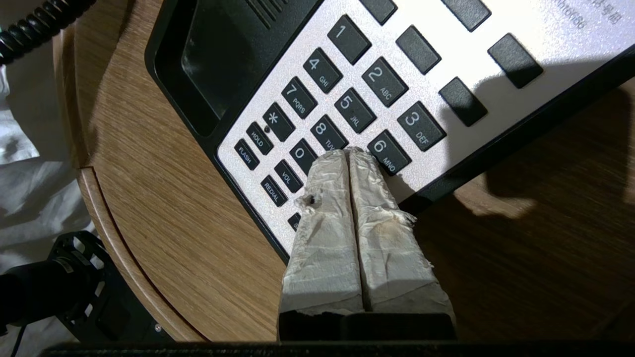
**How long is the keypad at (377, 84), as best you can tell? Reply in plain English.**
Roughly 1.4cm.

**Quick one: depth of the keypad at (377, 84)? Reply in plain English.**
The keypad at (377, 84) sits about 10.7cm away.

